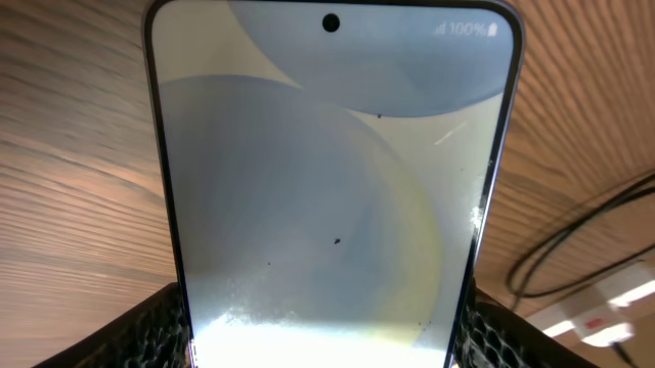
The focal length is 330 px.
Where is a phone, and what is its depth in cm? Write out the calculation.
Location: (333, 101)
Endpoints: (164, 183), (492, 183)
Size in pixels = 492 − 164 = 328 px
Physical size ≈ 7.6 cm
Depth = focal length × physical size / size in pixels = 330 × 7.6 / 328 = 7.6 cm
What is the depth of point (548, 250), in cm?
30.2
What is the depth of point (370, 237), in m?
0.08
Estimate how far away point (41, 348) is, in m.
0.23
